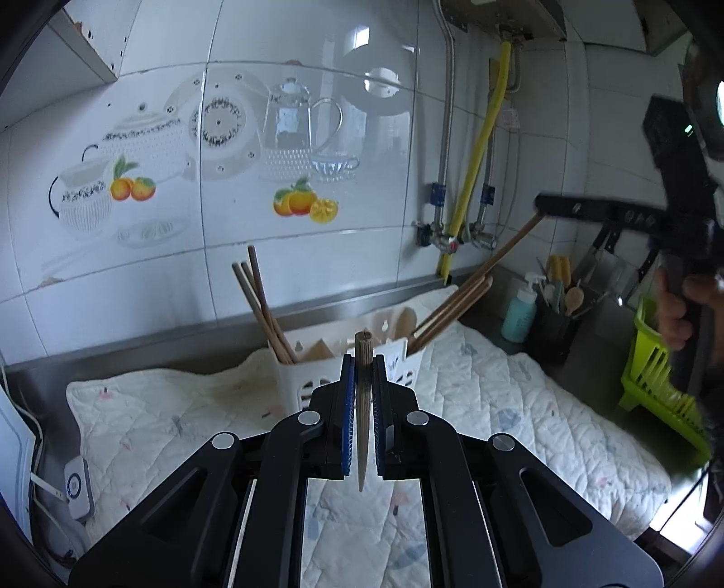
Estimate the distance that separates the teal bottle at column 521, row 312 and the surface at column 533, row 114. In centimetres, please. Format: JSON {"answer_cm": 47.7}
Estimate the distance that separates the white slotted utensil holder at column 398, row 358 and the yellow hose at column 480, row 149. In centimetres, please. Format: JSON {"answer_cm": 39.1}
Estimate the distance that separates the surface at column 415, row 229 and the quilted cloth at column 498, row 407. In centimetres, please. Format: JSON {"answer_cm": 35.0}
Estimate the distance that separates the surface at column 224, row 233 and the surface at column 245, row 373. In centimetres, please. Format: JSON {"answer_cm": 20.3}
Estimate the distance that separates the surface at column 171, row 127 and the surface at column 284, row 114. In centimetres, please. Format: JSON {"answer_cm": 15.0}
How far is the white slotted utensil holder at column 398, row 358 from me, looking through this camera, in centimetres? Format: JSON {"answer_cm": 32.6}
